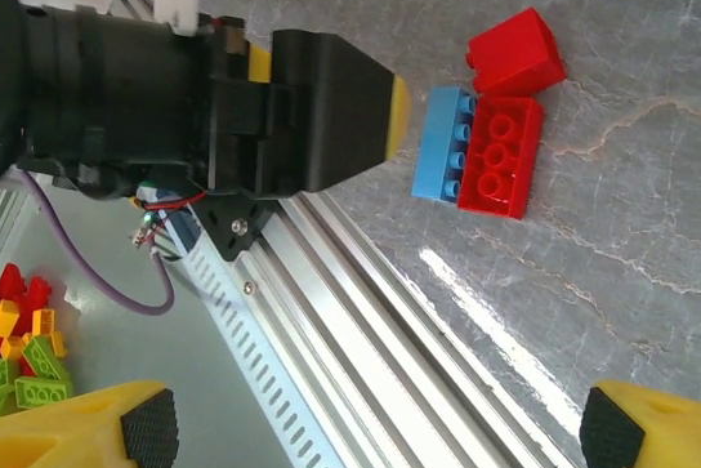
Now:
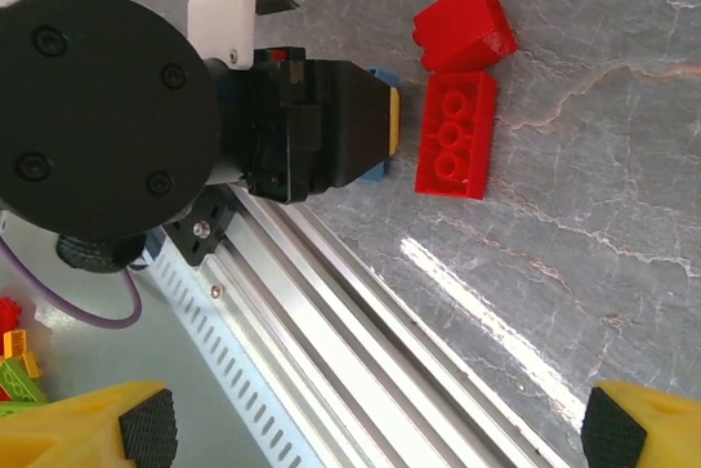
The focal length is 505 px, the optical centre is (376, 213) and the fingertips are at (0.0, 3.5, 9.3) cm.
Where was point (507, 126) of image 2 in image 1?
[551, 151]
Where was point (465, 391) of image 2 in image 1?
[489, 404]
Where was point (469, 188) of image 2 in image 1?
[510, 208]
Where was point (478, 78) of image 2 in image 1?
[527, 103]
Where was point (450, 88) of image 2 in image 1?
[498, 111]
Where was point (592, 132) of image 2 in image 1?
[634, 163]
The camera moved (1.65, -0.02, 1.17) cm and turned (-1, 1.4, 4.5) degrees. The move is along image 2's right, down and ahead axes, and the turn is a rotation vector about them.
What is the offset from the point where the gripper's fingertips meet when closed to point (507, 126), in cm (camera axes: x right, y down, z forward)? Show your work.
Match in image 1: (551, 151)
Lens distortion: small
Corrected for the turn = (551, 151) rotated by (1, -1.4, -4.5) degrees = (532, 130)
Shift in x = 532 - 507 = 25 px
Pixels from centre = 532 - 376 = 156 px
Depth = (focal length * move right - pixels from centre * move ahead) / shift = (505 * 1.65 - 156 * 1.17) / 25 = (833.25 - 182.52) / 25 = 650.73 / 25 = 26.0 cm
Right of the camera = (x - centre x) * depth / focal length = (507 - 376) * 26.0 / 505 = 6.7 cm
Down from the camera = (y - centre y) * depth / focal length = (126 - 213) * 26.0 / 505 = -4.5 cm
Offset = (right, down, depth) - fingertips = (6.7, -4.5, 26.0) - (0.0, 3.5, 9.3) = (6.7, -8.0, 16.7) cm
If I closed now, would that point be between the fingertips? no
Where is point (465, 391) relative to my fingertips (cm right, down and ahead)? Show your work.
Match in image 1: (489, 404)
Lens distortion: small
Corrected for the turn = (489, 404) rotated by (1, -1.4, -4.5) degrees = (490, 384)
Shift in x = 490 - 465 = 25 px
Pixels from centre = 490 - 376 = 114 px
Depth = (focal length * move right - pixels from centre * move ahead) / shift = (505 * 1.65 - 114 * 1.17) / 25 = (833.25 - 133.38) / 25 = 699.87 / 25 = 28.0 cm
Right of the camera = (x - centre x) * depth / focal length = (465 - 376) * 28.0 / 505 = 4.9 cm
Down from the camera = (y - centre y) * depth / focal length = (391 - 213) * 28.0 / 505 = 9.9 cm
Offset = (right, down, depth) - fingertips = (4.9, 9.9, 28.0) - (0.0, 3.5, 9.3) = (4.9, 6.4, 18.7) cm
If I closed now, would that point be between the fingertips? no
